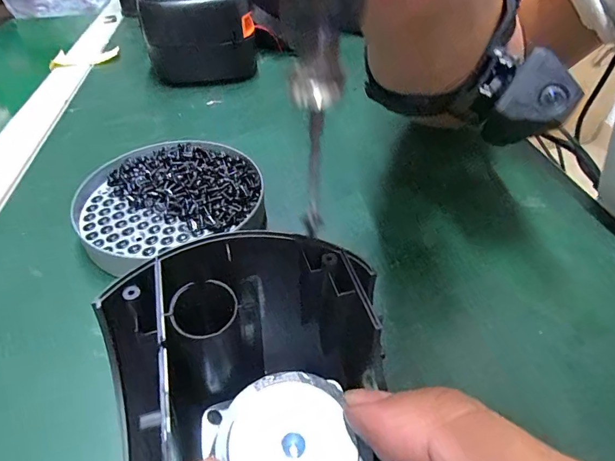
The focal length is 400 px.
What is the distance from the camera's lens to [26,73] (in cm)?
82.3

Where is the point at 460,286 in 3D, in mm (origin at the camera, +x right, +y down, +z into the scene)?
(82, 30, 222)

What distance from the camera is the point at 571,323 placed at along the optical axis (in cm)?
20.7

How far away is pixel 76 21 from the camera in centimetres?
72.2

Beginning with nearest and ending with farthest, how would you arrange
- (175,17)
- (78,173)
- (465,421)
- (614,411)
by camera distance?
(465,421), (614,411), (78,173), (175,17)

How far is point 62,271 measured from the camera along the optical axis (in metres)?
0.220

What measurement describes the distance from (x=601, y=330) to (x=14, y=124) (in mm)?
452

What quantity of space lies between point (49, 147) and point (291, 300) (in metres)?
0.259

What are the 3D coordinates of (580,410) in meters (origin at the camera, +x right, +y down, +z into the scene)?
(0.112, 0.074, 0.175)

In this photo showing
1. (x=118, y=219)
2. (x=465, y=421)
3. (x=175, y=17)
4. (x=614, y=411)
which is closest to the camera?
(x=465, y=421)

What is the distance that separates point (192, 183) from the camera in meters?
0.245

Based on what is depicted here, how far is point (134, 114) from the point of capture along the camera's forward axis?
350 mm

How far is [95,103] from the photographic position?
1.207 ft

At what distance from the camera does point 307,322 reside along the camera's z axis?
16.2cm

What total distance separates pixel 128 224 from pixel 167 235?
0.090ft

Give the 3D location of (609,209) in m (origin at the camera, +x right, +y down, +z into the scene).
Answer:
(0.189, -0.013, 0.262)

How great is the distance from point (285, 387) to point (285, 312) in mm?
41

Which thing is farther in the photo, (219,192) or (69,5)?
(69,5)

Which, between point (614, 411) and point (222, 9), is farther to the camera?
point (222, 9)

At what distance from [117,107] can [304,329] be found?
0.999 ft

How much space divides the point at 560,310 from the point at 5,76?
3.446 feet

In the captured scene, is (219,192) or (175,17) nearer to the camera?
(219,192)

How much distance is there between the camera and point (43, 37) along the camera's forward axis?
0.730m
